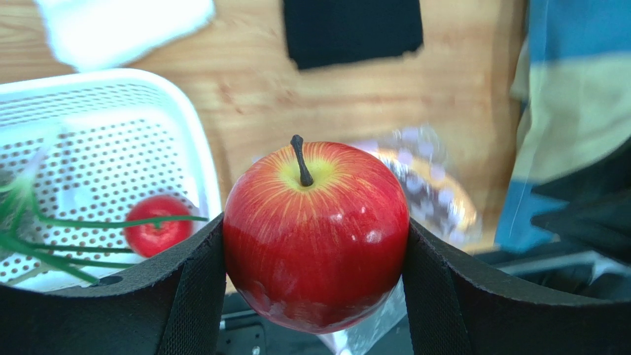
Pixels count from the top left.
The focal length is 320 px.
Determine the physical width of the red apple at pixel 316,236. Answer in cm. No need to be exact.
Answer: 7 centimeters
Identify the one closer to the camera: the red apple at pixel 316,236 or the white towel at pixel 122,26.
Answer: The red apple
